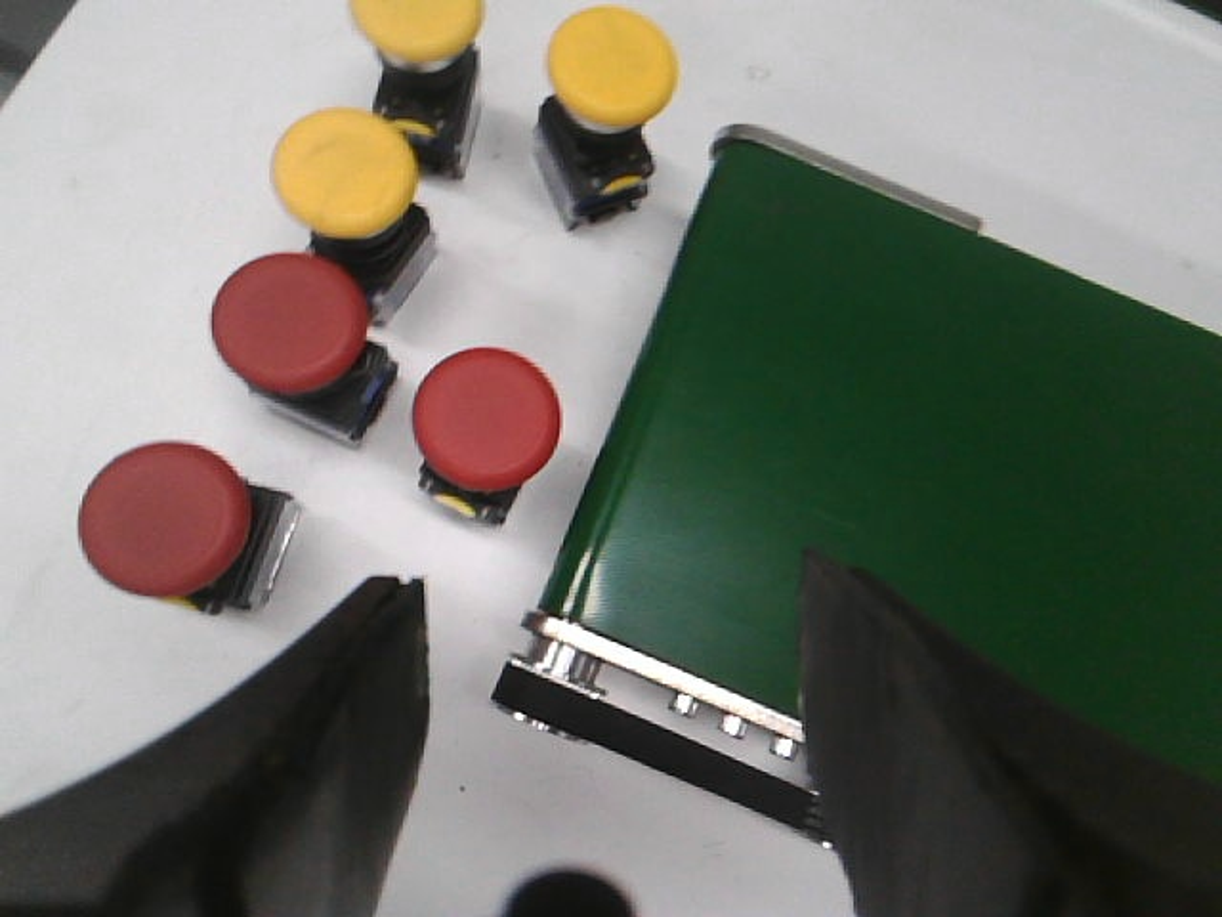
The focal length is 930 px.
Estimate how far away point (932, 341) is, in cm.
26.7
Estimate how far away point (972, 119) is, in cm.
36.6
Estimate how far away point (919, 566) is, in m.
0.251
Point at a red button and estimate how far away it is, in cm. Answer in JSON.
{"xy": [163, 524], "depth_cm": 22.3}
